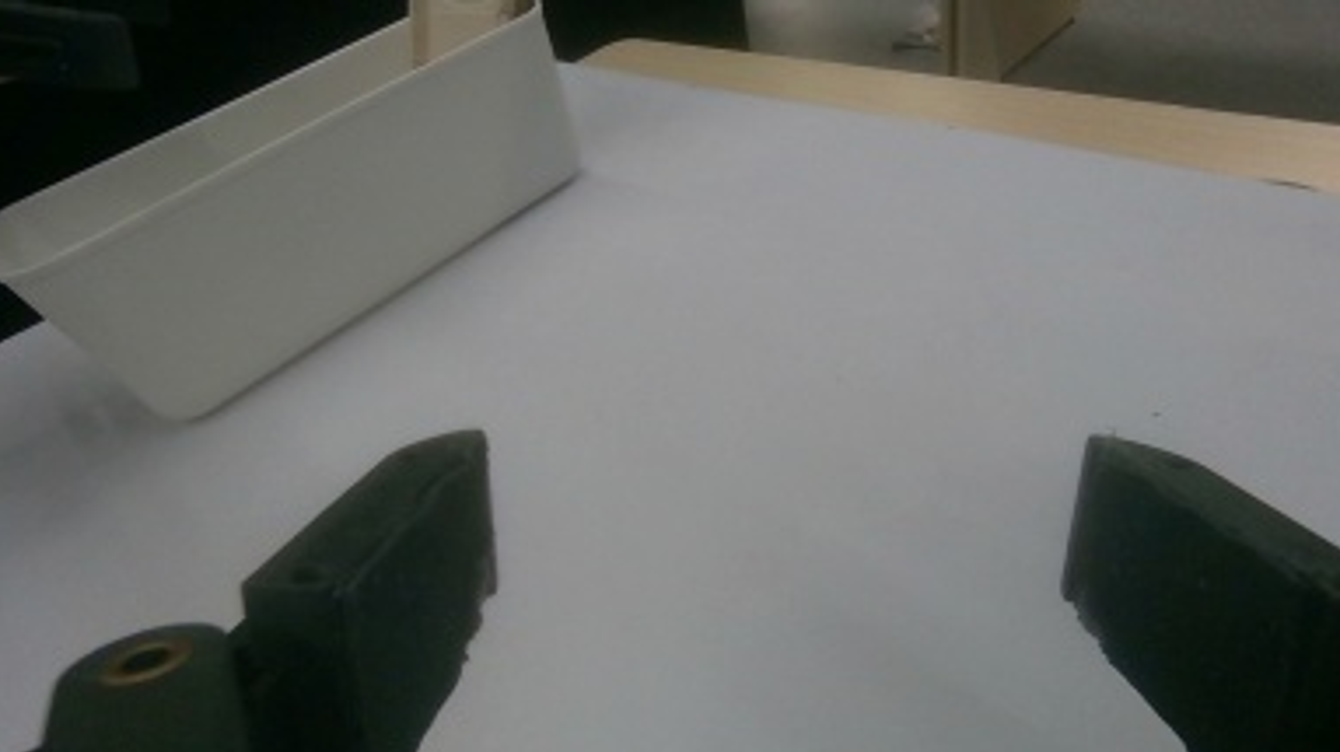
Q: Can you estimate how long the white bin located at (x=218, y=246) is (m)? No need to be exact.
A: Around 0.26 m.
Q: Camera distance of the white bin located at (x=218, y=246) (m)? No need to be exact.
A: Around 0.33 m.
